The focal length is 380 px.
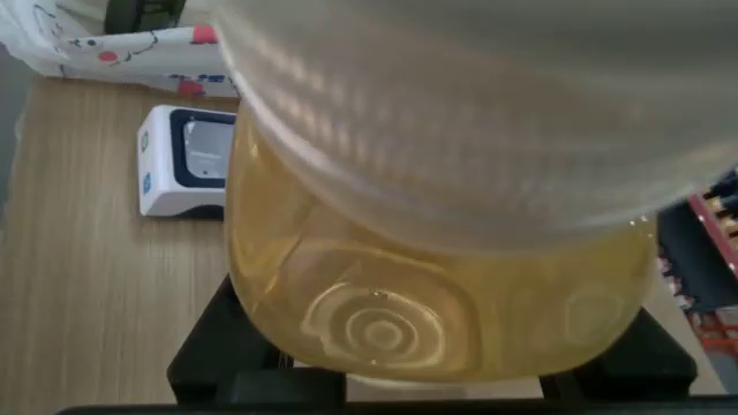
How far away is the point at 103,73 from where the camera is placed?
13.52 inches

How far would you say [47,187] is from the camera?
31.2 cm

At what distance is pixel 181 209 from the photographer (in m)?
0.338

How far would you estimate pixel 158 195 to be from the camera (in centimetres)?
31.9

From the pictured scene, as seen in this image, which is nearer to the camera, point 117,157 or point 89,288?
point 89,288

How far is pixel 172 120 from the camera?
34.7cm

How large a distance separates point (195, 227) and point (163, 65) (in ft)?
0.515

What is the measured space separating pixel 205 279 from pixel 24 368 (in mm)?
136

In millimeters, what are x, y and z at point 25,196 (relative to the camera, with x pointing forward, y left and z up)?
(299, 274, 9)

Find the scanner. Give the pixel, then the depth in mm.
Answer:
[185, 161], 339 mm

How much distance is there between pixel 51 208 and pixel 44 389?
0.455 feet

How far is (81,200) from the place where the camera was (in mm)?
323

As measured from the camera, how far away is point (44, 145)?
324 mm

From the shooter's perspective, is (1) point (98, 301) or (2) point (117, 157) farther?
(2) point (117, 157)

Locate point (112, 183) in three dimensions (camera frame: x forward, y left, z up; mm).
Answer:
(345, 236, 22)

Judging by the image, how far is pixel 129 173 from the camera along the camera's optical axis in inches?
14.17

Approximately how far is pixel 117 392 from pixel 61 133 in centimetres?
23.1
